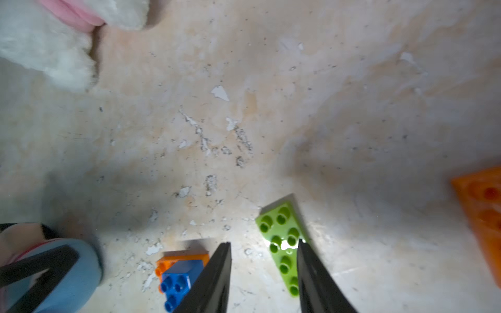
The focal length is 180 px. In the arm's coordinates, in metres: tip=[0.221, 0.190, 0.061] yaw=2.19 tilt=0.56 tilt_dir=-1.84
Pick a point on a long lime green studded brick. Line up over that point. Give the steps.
Long lime green studded brick: pixel (280, 229)
Where the gripper would land: (279, 220)
Offset right in the image ≈ 0.001 m
Offset up in the image ≈ -0.007 m
Image right, in the arm's axes = (cos(yaw), sin(yaw)) = (cos(2.19), sin(2.19)) = (-0.580, 0.814)
Image up, in the arm's axes = (-sin(yaw), cos(yaw)) = (-0.814, -0.580)
Move = offset right × image right + offset up × image up = 0.001 × (-0.580, 0.814) + (-0.007) × (-0.814, -0.580) = (0.005, 0.005) m
New position = tip + move = (0.221, 0.190) + (0.005, 0.005) = (0.226, 0.195) m
Distance to move = √(0.005² + 0.005²) = 0.007 m
Lined up before the move (within 0.02 m)? 0.007 < 0.02, so yes
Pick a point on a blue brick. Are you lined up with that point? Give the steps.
Blue brick: pixel (180, 277)
Where the gripper would land: (279, 220)
Offset right in the image ≈ -0.078 m
Offset up in the image ≈ -0.049 m
Image right, in the arm's axes = (cos(yaw), sin(yaw)) = (cos(2.19), sin(2.19)) = (-0.580, 0.814)
Image up, in the arm's axes = (-sin(yaw), cos(yaw)) = (-0.814, -0.580)
Move = offset right × image right + offset up × image up = -0.078 × (-0.580, 0.814) + (-0.049) × (-0.814, -0.580) = (0.085, -0.035) m
New position = tip + move = (0.221, 0.190) + (0.085, -0.035) = (0.306, 0.155) m
Distance to move = √(0.085² + (-0.035)²) = 0.092 m
Lined up (within 0.02 m)? 0.092 ≥ 0.02, so no
